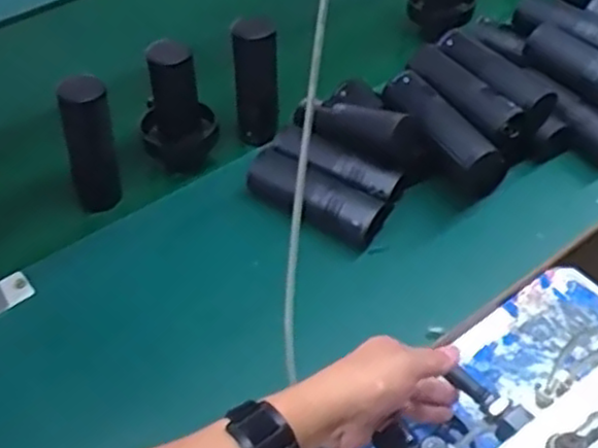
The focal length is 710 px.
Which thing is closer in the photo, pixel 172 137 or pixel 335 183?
pixel 335 183

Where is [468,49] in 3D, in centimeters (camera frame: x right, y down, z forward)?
(21.7, -22.6, 93.9)

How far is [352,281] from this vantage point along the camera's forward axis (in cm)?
82.4

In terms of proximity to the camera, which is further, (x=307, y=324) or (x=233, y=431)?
(x=307, y=324)

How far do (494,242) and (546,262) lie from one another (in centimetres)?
6.0

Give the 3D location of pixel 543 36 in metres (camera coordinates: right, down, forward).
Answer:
(0.315, -0.244, 0.953)

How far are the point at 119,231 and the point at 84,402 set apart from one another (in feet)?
0.69

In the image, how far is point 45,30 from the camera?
3.748ft

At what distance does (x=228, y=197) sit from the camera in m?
0.85

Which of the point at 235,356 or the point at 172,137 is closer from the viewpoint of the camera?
the point at 235,356

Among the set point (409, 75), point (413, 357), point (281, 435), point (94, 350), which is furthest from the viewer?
point (409, 75)

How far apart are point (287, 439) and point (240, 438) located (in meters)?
0.03

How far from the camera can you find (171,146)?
0.88m

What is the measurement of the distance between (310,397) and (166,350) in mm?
277

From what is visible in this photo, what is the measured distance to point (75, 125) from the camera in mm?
787

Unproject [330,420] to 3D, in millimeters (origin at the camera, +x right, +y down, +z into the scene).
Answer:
(20, 134, 493)

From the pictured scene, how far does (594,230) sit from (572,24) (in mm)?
305

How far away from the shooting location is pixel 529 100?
0.86 meters

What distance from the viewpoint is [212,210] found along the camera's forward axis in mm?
842

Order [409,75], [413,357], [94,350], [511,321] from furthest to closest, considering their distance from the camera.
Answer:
[409,75] → [511,321] → [94,350] → [413,357]

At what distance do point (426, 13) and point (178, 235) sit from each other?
22.32 inches

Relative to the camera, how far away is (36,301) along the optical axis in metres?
0.76

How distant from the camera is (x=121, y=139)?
44.50 inches
